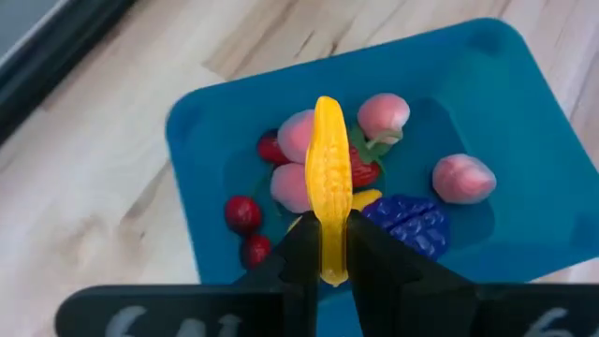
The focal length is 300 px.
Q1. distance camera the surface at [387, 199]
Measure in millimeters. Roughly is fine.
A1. roughly 160 millimetres

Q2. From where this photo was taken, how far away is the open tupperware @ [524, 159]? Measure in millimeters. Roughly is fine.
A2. roughly 174 millimetres

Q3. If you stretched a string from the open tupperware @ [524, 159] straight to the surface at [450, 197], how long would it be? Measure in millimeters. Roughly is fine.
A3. roughly 46 millimetres

